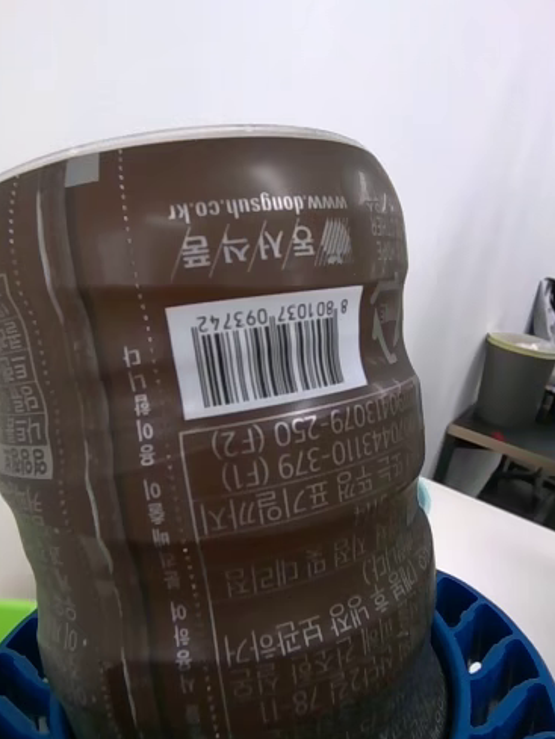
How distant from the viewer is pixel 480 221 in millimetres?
1224

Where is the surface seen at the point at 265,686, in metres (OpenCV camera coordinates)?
(-0.001, 0.035, 0.064)

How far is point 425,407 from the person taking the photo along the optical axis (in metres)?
1.35

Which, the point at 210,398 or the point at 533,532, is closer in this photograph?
the point at 210,398

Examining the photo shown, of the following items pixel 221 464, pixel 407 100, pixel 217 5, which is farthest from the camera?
pixel 407 100

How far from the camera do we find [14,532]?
1.486ft

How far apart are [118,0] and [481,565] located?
0.77 m

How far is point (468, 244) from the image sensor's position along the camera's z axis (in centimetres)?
120.6

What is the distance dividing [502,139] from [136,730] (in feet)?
4.23

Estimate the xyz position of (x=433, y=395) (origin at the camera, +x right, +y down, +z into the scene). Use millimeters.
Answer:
(358, 60, 1373)

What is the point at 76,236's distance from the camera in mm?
61

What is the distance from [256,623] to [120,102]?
16.77 inches

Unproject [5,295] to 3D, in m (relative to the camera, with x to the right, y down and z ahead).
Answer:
(-0.030, -0.008, 0.066)

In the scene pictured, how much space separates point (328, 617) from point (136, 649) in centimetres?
2.2

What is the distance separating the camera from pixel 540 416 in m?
1.80

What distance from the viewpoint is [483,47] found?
93.9 cm

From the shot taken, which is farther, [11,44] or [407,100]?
[407,100]

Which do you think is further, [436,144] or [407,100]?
[436,144]

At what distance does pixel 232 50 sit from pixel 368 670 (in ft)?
1.70

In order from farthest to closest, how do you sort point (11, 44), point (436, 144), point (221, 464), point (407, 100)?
point (436, 144) > point (407, 100) > point (11, 44) > point (221, 464)

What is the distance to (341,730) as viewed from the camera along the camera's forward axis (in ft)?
0.23

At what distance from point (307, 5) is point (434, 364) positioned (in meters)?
0.87

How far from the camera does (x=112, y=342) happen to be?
0.06 metres
